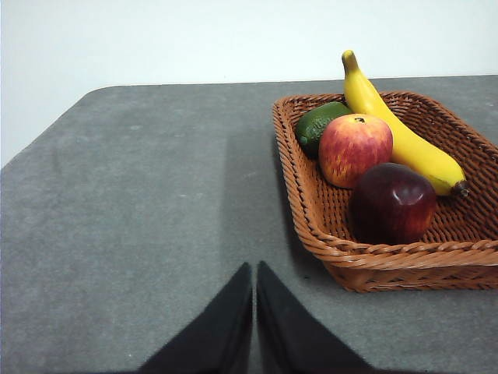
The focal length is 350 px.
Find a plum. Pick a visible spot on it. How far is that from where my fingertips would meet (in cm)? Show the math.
Where the fingertips would meet: pixel (257, 272), depth ≈ 12.3 cm
Plum: pixel (393, 202), depth ≈ 25.7 cm
Forward = object depth − fingertip depth = 25.7 − 12.3 = 13.4 cm
Right of the fingertips ≈ 9.9 cm
Down from the fingertips ≈ -1.8 cm
Straight-line distance = √(forward² + right² + down²) = √(13.4² + 9.9² + (-1.8)²) = 16.8 cm
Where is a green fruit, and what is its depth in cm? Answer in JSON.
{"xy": [319, 124], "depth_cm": 38.4}
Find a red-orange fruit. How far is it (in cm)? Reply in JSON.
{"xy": [355, 149], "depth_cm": 32.0}
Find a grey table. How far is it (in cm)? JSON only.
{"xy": [141, 202], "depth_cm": 36.1}
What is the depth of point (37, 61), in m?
0.66
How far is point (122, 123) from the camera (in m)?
0.54
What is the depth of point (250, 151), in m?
0.46
